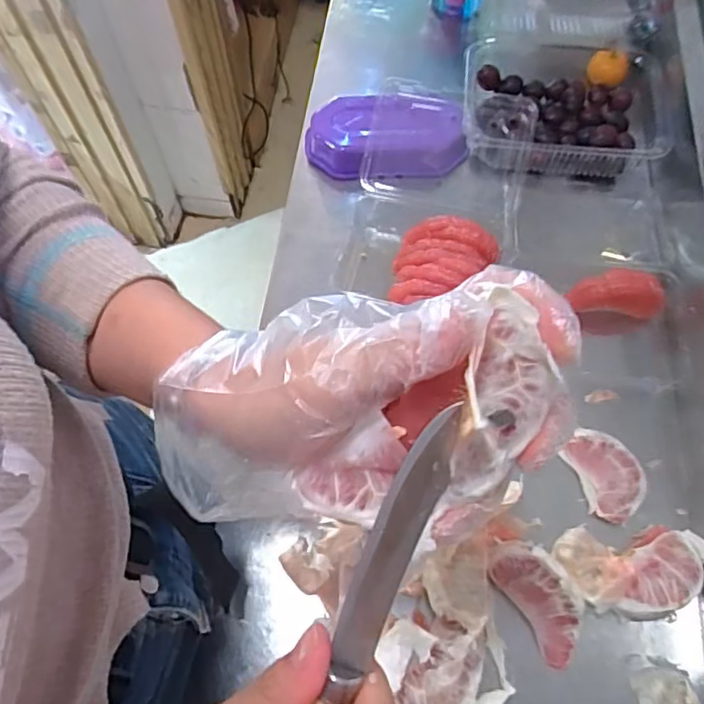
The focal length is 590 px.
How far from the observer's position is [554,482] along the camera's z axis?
55.1 cm

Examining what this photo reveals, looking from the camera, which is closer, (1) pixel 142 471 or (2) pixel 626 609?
(1) pixel 142 471

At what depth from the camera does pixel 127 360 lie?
273 millimetres

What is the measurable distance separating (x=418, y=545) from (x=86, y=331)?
0.17 metres

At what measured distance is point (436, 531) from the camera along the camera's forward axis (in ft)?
0.68

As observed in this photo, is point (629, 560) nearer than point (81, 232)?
No

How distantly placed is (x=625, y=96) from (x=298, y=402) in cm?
70.9

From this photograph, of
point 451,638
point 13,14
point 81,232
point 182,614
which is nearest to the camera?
point 81,232

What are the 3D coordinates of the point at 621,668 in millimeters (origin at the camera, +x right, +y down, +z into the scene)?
(219, 257, 482)

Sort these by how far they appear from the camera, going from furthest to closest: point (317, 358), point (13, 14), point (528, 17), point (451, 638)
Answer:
point (13, 14), point (528, 17), point (451, 638), point (317, 358)

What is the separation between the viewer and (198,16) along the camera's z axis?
1.15m

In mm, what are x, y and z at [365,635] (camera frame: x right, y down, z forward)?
(5, 104, 216)

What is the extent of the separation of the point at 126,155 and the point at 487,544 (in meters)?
1.16

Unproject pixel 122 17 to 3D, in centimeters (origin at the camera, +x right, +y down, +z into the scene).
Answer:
(-42.8, -62.4, 110.5)

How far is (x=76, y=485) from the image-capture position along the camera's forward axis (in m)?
0.29

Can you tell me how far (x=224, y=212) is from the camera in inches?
63.75

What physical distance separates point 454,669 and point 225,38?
52.21 inches

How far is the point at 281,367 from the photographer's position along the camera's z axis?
0.666ft

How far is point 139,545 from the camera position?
344 millimetres

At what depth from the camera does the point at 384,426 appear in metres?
0.20

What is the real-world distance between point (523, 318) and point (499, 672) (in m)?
0.39

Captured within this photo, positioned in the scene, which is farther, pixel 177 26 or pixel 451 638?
pixel 177 26

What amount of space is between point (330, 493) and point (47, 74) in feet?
4.04
